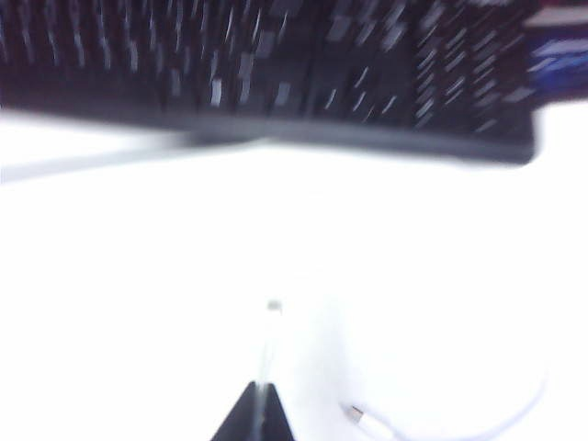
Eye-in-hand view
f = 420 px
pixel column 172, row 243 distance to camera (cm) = 26.7
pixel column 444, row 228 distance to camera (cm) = 27.5
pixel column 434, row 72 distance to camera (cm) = 27.7
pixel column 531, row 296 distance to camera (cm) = 25.9
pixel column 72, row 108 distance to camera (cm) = 28.2
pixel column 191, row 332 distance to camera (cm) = 24.6
